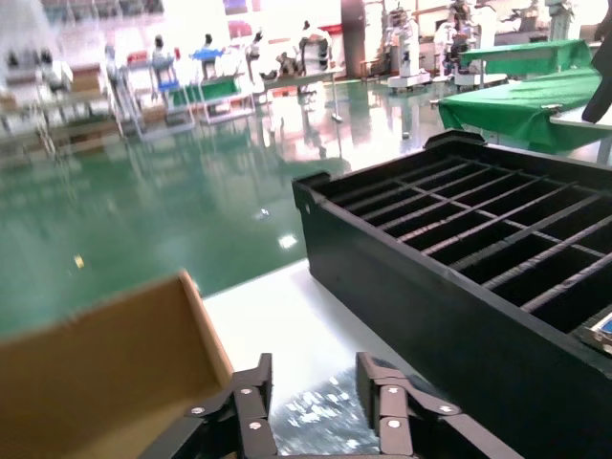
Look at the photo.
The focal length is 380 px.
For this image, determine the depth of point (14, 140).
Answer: The depth is 5.27 metres.
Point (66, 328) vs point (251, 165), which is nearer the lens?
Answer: The closer one is point (66, 328).
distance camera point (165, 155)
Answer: Looks like 4.86 metres.
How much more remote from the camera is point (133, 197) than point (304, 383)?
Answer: 3.21 metres.
